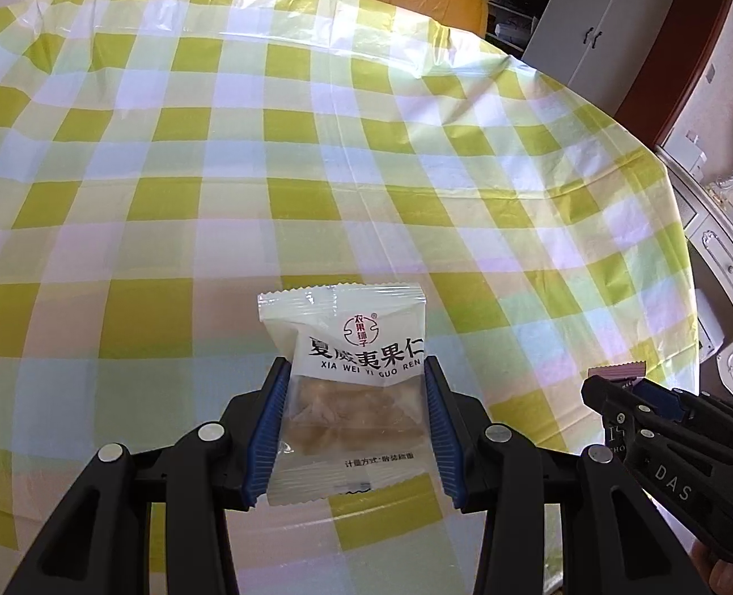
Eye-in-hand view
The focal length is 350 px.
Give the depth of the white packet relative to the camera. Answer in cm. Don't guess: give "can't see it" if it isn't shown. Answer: 11 centimeters
